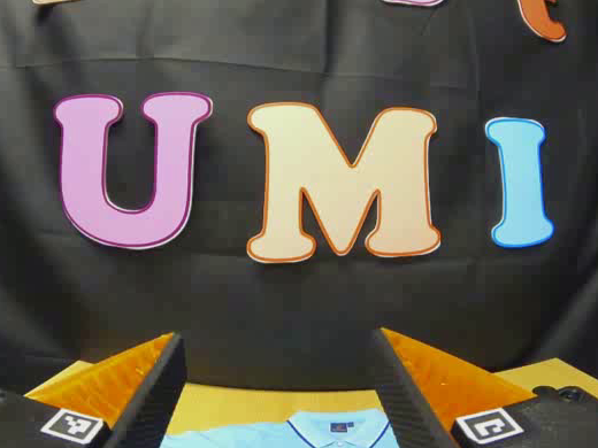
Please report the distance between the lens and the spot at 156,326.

604 millimeters

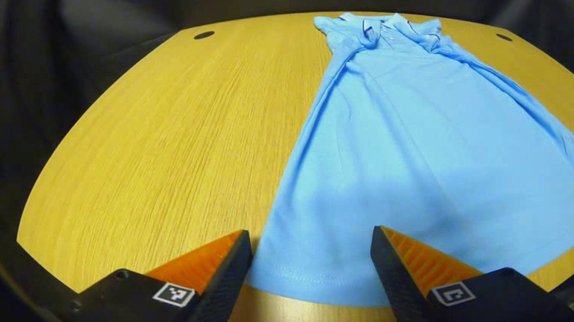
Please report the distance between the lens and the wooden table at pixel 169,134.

247 millimeters

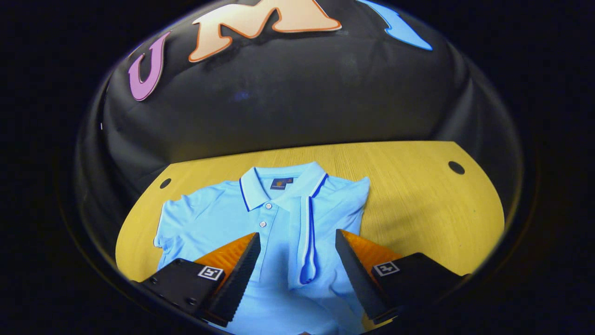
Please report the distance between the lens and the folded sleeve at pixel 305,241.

164 millimeters

